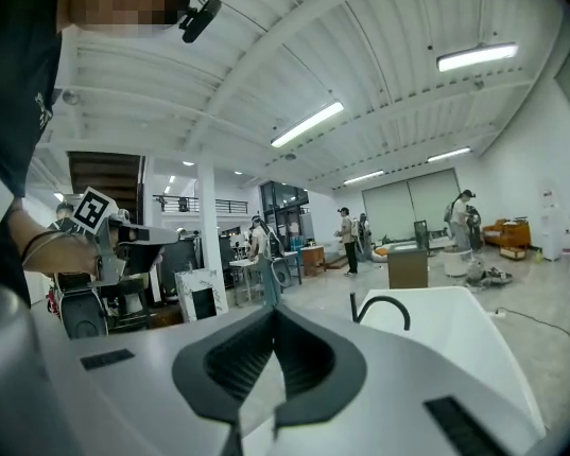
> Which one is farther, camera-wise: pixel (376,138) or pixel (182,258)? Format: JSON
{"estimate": "pixel (376,138)"}
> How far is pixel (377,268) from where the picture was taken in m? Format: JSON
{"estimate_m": 3.78}
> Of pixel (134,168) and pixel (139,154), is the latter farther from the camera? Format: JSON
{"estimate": false}
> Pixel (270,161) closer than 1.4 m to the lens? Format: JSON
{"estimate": false}
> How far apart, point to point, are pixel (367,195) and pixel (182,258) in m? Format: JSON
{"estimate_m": 5.96}
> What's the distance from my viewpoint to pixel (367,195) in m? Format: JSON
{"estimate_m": 5.53}
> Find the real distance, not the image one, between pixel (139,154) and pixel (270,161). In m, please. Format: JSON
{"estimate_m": 2.55}
